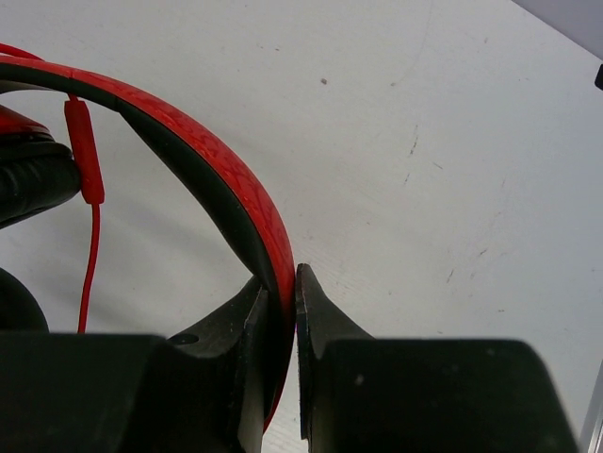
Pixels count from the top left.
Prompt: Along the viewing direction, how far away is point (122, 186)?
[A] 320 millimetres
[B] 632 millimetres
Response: [A] 320 millimetres

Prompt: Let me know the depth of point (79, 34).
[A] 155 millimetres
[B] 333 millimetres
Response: [B] 333 millimetres

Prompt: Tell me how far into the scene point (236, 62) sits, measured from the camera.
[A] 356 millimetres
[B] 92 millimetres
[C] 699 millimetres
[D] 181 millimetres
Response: [A] 356 millimetres

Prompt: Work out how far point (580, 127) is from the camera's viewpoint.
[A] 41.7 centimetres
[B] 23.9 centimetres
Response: [A] 41.7 centimetres

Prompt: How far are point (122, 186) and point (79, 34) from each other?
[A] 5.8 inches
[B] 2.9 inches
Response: [A] 5.8 inches

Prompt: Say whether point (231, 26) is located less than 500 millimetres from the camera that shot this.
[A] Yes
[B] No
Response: [A] Yes

